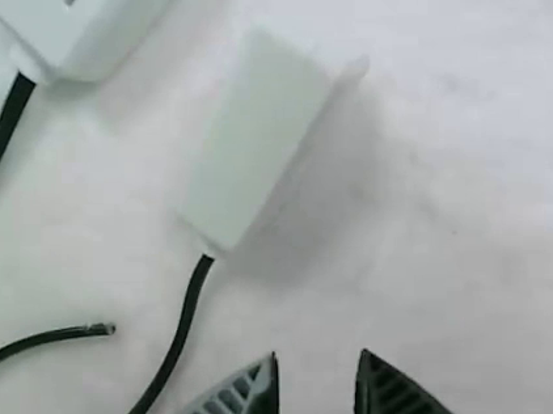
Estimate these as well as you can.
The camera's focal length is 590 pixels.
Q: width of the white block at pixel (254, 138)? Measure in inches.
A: About 0.8 inches.
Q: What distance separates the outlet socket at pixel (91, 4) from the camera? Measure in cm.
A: Depth: 13.7 centimetres.
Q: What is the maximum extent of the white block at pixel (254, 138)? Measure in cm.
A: It's about 4.7 centimetres long.
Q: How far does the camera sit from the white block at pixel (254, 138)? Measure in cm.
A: 13.4 centimetres or so.
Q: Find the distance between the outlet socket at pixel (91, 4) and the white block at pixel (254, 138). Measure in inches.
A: roughly 1.9 inches
